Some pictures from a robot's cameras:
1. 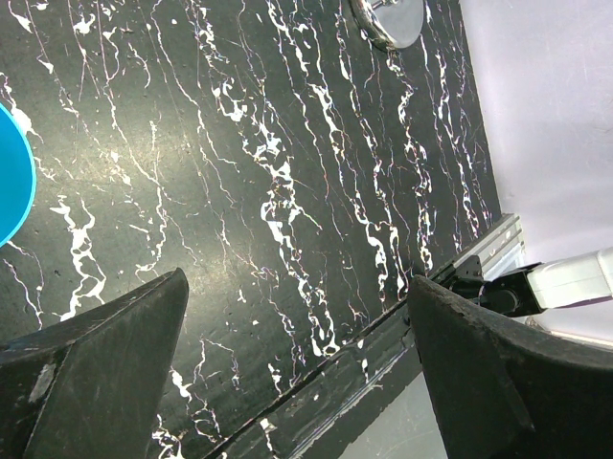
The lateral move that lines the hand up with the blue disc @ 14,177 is 8.1 inches to the left.
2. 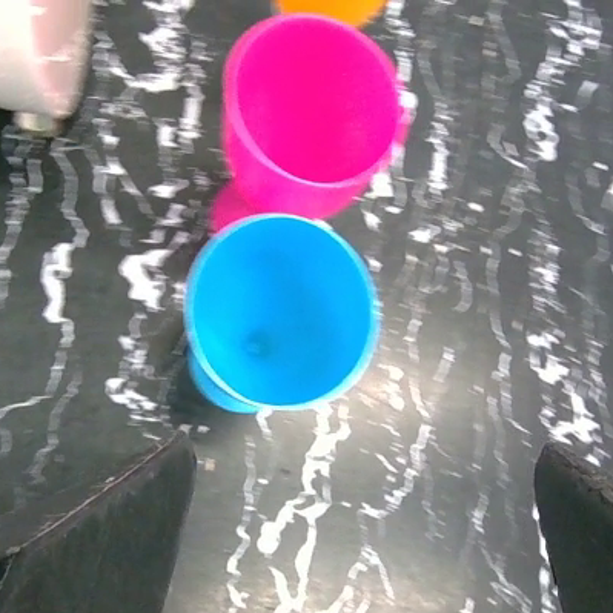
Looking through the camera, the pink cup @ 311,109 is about 12.8 inches away.
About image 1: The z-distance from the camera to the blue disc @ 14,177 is 10.6 inches.
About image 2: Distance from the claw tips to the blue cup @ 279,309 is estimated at 7.8 inches.
